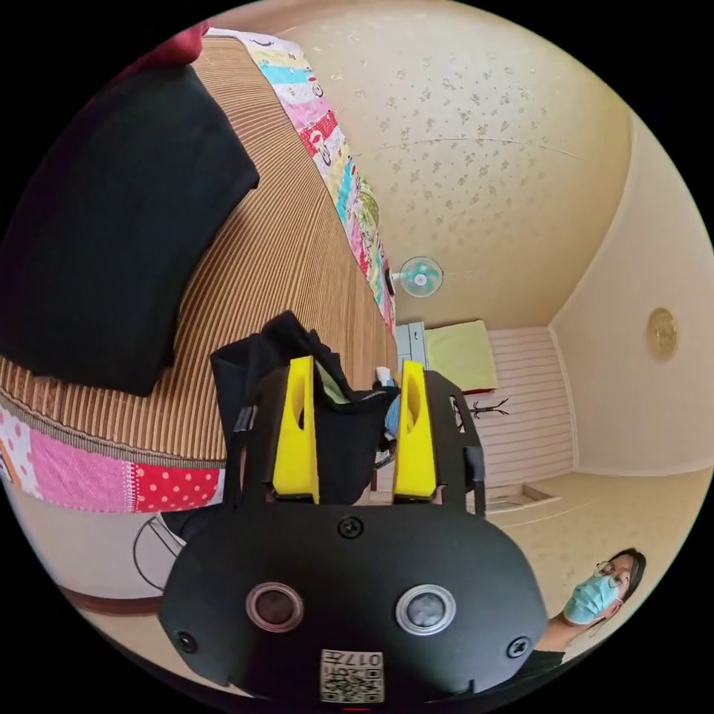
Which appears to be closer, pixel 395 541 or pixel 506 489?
pixel 395 541

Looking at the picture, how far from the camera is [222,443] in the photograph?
0.224 metres

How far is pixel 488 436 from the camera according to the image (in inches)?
103.58

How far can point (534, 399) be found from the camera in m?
2.571

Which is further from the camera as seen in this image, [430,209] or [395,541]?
[430,209]

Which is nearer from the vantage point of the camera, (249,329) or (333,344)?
(249,329)

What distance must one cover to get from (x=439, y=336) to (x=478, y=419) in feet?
4.378

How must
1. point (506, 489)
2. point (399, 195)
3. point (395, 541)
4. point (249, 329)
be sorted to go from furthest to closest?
point (506, 489) → point (399, 195) → point (249, 329) → point (395, 541)

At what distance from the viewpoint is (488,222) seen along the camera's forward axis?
4.806ft

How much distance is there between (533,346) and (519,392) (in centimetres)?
86.6

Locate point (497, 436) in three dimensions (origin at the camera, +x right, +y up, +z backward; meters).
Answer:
(1.974, -1.044, -2.590)

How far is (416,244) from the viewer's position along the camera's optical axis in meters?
1.812

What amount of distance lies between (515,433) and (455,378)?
51.24 inches

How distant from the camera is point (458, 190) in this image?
1249 millimetres

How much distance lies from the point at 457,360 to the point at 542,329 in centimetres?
187.5

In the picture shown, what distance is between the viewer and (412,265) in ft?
5.891

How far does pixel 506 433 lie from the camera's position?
256.1cm

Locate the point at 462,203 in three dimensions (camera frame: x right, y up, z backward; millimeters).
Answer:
(854, 1366, -1351)

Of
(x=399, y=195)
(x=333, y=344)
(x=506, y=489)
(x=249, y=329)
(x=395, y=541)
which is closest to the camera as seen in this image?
(x=395, y=541)

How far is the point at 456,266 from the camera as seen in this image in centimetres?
202.0

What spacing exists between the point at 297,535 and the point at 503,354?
3689 mm

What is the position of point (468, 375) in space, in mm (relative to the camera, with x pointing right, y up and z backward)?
(1474, -151, -2693)

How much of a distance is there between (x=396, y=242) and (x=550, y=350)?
3.107 m
